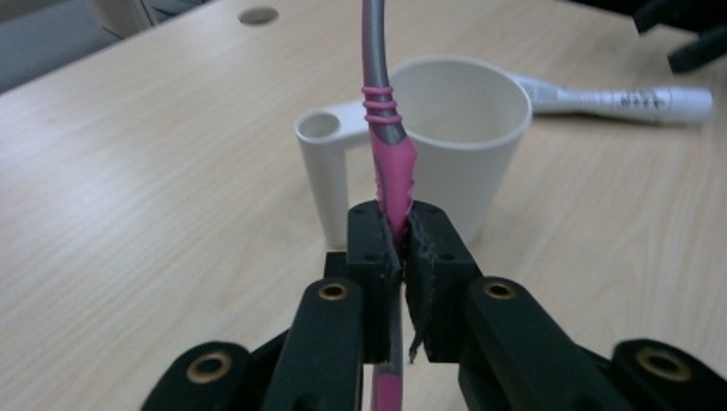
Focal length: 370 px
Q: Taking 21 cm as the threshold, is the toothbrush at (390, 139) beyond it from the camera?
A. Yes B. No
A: B
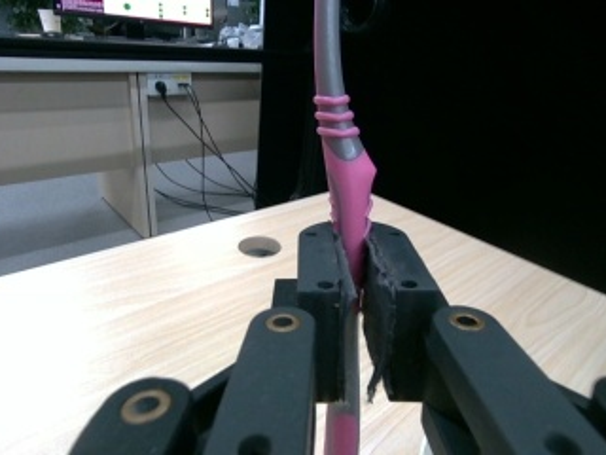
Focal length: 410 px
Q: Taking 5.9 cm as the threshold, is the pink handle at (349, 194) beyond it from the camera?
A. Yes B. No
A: A
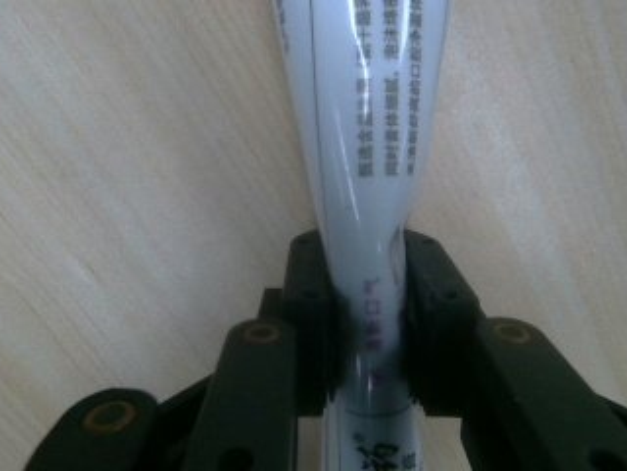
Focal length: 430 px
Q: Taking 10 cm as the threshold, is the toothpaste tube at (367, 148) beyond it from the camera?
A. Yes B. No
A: B
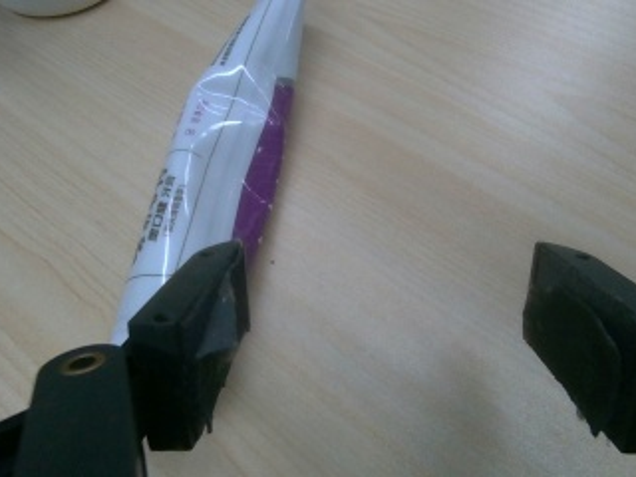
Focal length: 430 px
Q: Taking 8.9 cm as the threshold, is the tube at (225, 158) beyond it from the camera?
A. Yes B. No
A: A
